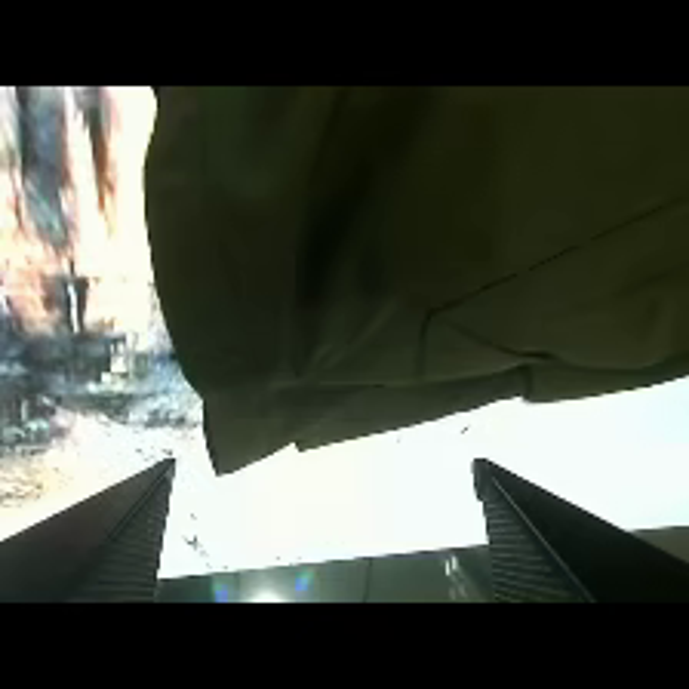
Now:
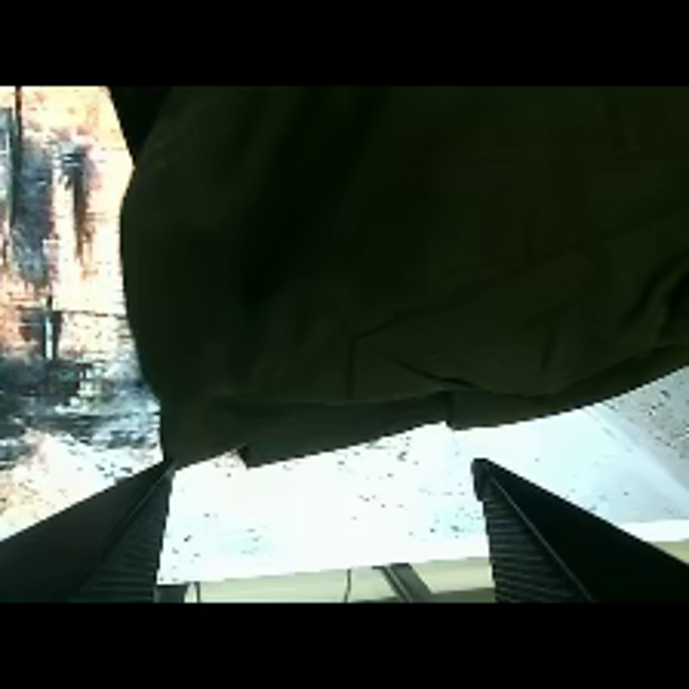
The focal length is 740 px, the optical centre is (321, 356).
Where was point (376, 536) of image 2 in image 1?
[409, 531]
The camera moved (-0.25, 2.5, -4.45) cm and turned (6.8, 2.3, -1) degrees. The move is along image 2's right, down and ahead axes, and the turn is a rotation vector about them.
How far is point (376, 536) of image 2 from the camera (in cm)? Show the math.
In image 1: (409, 531)
Lens distortion: small
Corrected for the turn = (409, 531) rotated by (-6.8, -2.3, 1) degrees = (378, 627)
Shift in y = 627 - 536 = 91 px
Pixels from centre = 627 - 356 = 271 px
Depth = (focal length · move down - pixels from centre · move ahead) / shift = (740 · 2.5 - 271 · (-4.45)) / 91 = (1850 - (-1205.95)) / 91 = 3055.95 / 91 = 33.6 cm
